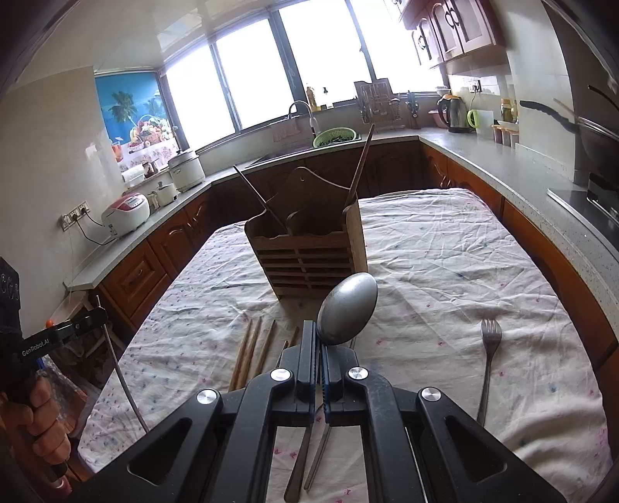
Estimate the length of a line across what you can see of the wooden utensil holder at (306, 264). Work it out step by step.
Actual size: about 16.2 cm
Opposite edges: (257, 259), (359, 208)
Size in pixels = sqrt((359 - 257)^2 + (259 - 208)^2) = 114 px
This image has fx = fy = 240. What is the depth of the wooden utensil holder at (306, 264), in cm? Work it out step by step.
Depth = focal length * actual size / size in pixels = 240 * 16.2 / 114 = 34.1 cm
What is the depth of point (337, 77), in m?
1.575
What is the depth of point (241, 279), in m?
0.467
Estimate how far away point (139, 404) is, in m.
0.252
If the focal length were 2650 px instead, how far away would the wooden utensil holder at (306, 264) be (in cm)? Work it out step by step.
Depth = focal length * actual size / size in pixels = 2650 * 16.2 / 114 = 376.6 cm
